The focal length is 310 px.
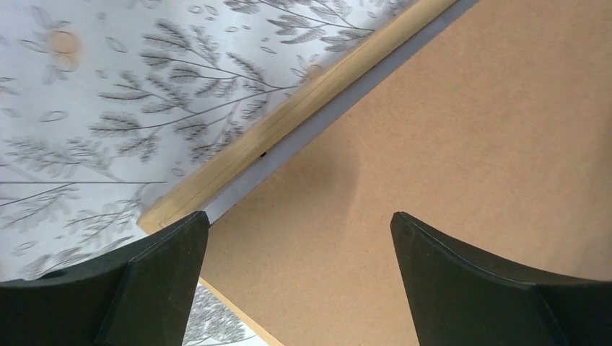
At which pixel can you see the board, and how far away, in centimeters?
(447, 144), 22.7 centimeters

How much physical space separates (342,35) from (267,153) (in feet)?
0.297

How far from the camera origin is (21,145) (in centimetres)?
16.4

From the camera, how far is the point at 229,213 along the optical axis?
0.185 meters

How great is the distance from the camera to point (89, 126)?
0.171 metres

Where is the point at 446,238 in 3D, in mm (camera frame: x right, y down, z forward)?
(48, 21, 106)

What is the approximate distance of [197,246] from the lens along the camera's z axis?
130 millimetres

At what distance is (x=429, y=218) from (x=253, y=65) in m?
0.164

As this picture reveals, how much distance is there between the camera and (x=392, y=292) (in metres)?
0.231

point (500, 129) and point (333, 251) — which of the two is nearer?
point (333, 251)

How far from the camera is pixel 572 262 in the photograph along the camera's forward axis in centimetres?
30.7

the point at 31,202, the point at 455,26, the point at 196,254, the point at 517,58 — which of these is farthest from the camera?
the point at 517,58

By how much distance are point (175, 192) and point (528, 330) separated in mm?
183

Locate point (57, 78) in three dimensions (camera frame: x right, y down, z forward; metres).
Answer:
(-0.132, -0.052, 0.161)

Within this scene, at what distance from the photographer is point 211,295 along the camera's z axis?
0.216m

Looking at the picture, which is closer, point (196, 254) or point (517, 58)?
point (196, 254)

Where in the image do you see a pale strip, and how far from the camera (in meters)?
(335,108), 0.208 meters

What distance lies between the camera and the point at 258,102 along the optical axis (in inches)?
7.67

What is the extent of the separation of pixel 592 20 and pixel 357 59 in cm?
21.2
